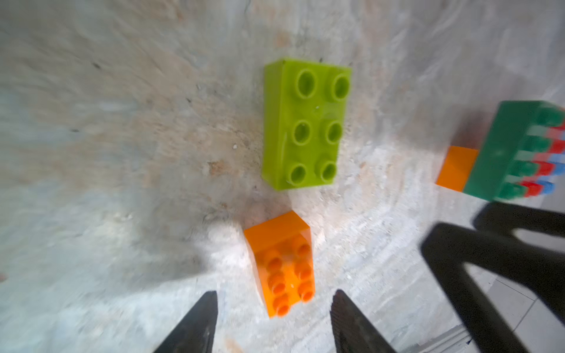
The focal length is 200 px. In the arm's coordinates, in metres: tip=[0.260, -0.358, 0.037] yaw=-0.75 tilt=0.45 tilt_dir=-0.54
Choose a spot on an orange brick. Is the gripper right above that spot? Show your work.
Orange brick: at (279, 240)
Going straight down, the gripper lands at: (272, 292)
Error right in the image ~ 0.005 m
Error up in the image ~ 0.025 m
Image right, in the arm's axes = (cos(yaw), sin(yaw)) = (cos(-0.75), sin(-0.75)) = (0.732, -0.682)
Image up, in the arm's axes = (-sin(yaw), cos(yaw)) = (0.682, 0.732)
Move = error right * image right + error up * image up = 0.005 * (0.732, -0.682) + 0.025 * (0.682, 0.732) = (0.021, 0.015) m
Goal = tip + move = (0.260, -0.358) + (0.021, 0.015) = (0.281, -0.343) m
Length of the move = sqrt(0.021**2 + 0.015**2) = 0.026 m
Lined up (within 0.02 m)? 0.026 >= 0.02, so no
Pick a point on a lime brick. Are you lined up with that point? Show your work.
Lime brick: at (307, 88)
Going straight down, the gripper lands at: (272, 292)
Error right in the image ~ 0.018 m
Error up in the image ~ 0.086 m
Image right, in the arm's axes = (cos(yaw), sin(yaw)) = (cos(-0.75), sin(-0.75)) = (0.732, -0.682)
Image up, in the arm's axes = (-sin(yaw), cos(yaw)) = (0.682, 0.732)
Move = error right * image right + error up * image up = 0.018 * (0.732, -0.682) + 0.086 * (0.682, 0.732) = (0.072, 0.051) m
Goal = tip + move = (0.260, -0.358) + (0.072, 0.051) = (0.332, -0.307) m
Length of the move = sqrt(0.072**2 + 0.051**2) = 0.088 m
Lined up (within 0.02 m)? 0.088 >= 0.02, so no
